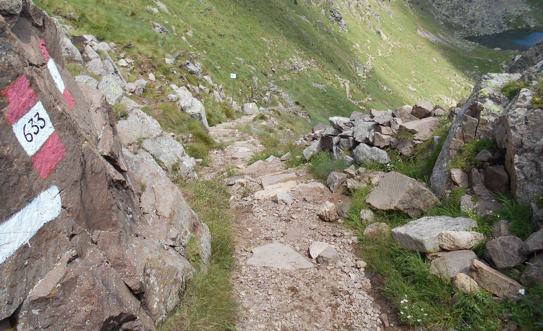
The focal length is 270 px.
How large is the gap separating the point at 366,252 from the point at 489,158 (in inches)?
107

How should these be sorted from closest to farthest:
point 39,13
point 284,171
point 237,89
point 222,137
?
1. point 39,13
2. point 284,171
3. point 222,137
4. point 237,89

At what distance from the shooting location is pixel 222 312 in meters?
3.44

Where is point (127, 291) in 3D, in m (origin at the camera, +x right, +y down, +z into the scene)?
(-1.45, 1.27, 2.71)

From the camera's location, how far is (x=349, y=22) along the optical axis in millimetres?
68500

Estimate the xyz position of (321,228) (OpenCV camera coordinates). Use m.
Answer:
(1.07, 1.36, 5.78)

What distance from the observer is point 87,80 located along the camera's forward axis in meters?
6.28

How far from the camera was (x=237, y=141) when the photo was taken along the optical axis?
42.5ft

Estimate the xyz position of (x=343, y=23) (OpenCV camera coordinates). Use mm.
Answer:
(17384, -34187, 64875)

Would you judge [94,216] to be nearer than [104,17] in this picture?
Yes

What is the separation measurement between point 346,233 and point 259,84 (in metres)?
24.2

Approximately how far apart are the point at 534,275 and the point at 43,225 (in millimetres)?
4918

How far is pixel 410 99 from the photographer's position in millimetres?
53031

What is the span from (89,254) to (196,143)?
27.8ft

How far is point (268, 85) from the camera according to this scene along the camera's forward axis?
94.7 feet

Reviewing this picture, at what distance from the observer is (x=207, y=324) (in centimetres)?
318

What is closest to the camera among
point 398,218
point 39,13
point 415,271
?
point 39,13

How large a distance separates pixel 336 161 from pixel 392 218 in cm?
313

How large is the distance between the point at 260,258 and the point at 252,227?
112 cm

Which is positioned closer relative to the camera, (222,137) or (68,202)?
(68,202)

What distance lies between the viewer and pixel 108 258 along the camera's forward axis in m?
2.69

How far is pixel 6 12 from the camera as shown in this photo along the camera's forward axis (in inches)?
93.5

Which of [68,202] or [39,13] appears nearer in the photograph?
[68,202]
